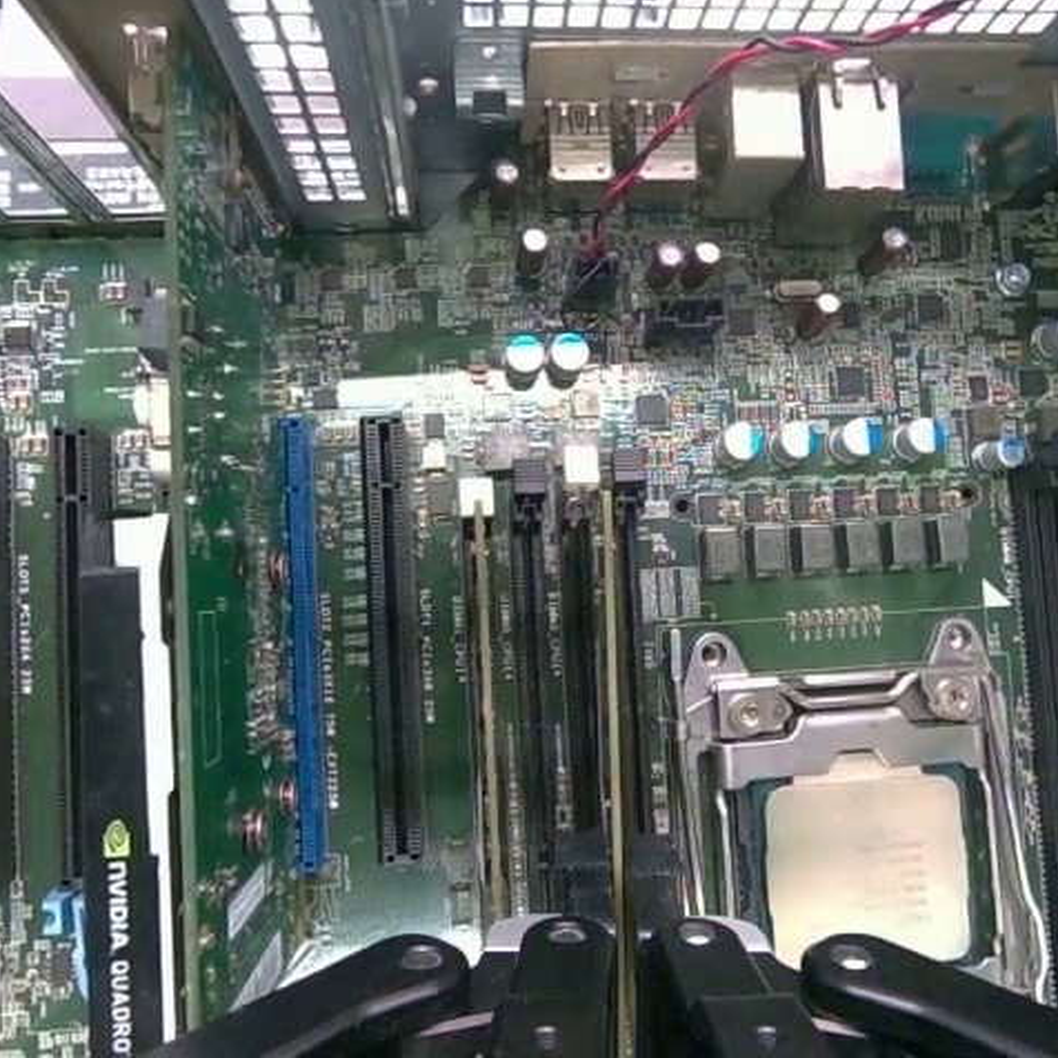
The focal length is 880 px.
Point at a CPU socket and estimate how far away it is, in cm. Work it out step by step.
Position in the image: (861, 812)
Edge pixels: (686, 823), (1019, 806)
Span in the image = √((1019 − 686)² + (823 − 806)²) = 333 px
Actual span ≈ 7.5 cm
Distance from the camera = focal length × actual span ÷ span in the image = 880 × 7.5 ÷ 333 = 19.8 cm
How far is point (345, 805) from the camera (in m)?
0.18
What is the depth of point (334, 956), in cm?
17.9
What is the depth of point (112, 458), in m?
0.18
